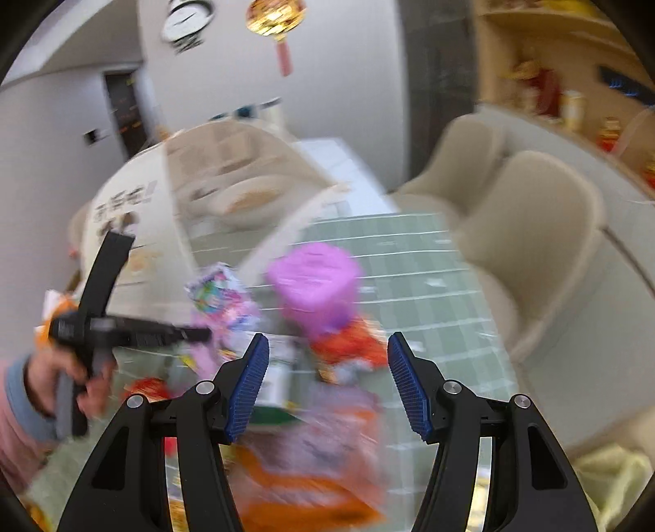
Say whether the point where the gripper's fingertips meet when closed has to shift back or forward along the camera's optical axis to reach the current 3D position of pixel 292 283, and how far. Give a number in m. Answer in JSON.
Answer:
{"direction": "forward", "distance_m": 0.114}

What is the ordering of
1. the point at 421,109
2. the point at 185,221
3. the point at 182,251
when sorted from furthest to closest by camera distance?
the point at 421,109, the point at 185,221, the point at 182,251

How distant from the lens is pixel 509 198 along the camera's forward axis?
0.60 metres

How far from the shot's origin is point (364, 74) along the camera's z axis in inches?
52.86

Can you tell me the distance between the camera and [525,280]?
0.59 m

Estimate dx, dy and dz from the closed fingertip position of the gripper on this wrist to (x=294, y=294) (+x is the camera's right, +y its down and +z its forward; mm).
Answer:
(-32, -19, 106)

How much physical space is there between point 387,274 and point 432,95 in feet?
4.66

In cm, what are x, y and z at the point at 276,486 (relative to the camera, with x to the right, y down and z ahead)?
(-4.4, 18.2, 15.8)

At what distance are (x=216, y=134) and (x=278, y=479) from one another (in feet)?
1.98

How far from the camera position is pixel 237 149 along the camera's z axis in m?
0.49

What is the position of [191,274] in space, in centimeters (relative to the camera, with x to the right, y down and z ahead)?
(-20.1, -0.2, 33.5)

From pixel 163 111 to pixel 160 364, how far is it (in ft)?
6.23

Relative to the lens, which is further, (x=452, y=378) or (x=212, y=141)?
(x=212, y=141)

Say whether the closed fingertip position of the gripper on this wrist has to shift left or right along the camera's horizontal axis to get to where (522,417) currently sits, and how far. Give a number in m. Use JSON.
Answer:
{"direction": "right", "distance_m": 0.062}

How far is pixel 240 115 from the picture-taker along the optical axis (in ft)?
2.54

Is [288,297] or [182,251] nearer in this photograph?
[288,297]

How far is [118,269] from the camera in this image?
161 millimetres

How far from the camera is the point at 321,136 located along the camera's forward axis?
5.429ft

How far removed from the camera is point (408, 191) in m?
1.18

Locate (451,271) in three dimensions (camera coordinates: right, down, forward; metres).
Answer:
(0.186, -0.005, 0.349)

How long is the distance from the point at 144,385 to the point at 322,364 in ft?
0.65

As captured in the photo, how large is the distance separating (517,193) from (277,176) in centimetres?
67.6

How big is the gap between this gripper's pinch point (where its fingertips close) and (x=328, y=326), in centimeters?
14.1

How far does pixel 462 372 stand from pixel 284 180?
0.48 m

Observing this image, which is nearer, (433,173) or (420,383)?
(420,383)

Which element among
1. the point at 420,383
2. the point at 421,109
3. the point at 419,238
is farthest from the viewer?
the point at 421,109

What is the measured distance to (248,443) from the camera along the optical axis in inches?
7.24
